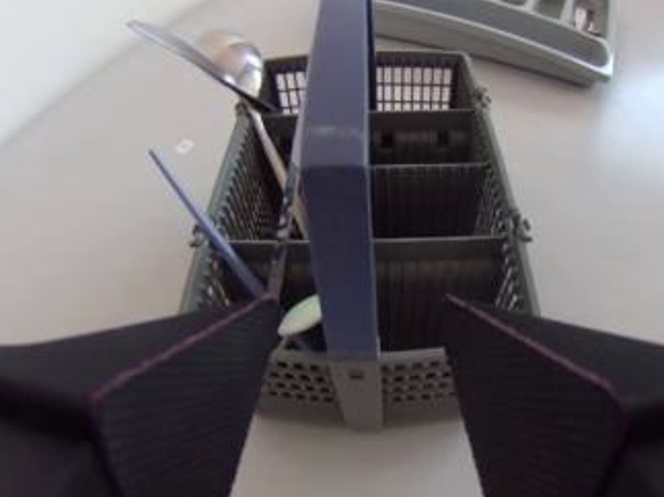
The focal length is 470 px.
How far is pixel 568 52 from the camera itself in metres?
0.485

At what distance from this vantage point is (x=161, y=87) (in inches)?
20.66

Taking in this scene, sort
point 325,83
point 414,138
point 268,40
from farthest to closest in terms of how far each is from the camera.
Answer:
point 268,40
point 414,138
point 325,83

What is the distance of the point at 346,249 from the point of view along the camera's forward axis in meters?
0.129

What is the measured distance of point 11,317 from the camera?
0.333 m

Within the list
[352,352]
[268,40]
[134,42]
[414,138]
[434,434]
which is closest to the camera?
[352,352]

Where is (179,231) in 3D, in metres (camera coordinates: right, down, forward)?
(-0.127, -0.012, 0.377)

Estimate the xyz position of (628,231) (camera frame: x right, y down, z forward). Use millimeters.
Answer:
(242, -7, 329)

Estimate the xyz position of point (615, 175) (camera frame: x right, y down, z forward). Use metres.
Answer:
(0.259, -0.060, 0.367)

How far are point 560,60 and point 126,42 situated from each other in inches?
23.70

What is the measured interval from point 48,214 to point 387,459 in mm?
380

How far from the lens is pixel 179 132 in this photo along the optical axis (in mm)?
463

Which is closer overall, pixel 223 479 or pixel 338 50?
pixel 223 479

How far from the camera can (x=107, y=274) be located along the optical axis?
0.355m

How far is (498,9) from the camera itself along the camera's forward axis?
49.7cm

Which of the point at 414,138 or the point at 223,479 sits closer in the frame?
the point at 223,479

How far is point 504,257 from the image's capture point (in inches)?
8.29

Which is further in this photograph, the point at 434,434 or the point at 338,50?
the point at 434,434

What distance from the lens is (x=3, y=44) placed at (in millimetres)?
443

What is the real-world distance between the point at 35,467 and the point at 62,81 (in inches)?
26.42

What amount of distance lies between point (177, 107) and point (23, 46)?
0.829 feet

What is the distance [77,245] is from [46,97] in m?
0.310

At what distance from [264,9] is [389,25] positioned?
0.231 m
